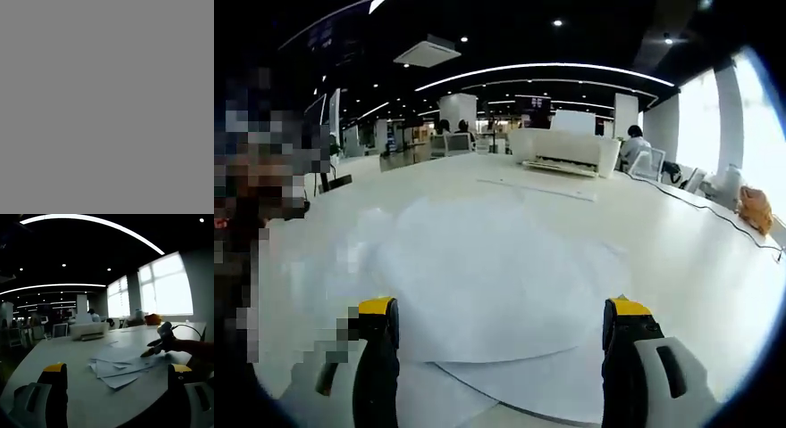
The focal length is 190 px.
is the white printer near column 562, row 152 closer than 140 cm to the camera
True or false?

true

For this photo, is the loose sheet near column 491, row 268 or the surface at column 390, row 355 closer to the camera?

surface at column 390, row 355

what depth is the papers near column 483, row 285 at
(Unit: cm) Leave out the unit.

14.8

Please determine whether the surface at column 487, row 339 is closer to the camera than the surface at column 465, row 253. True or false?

true

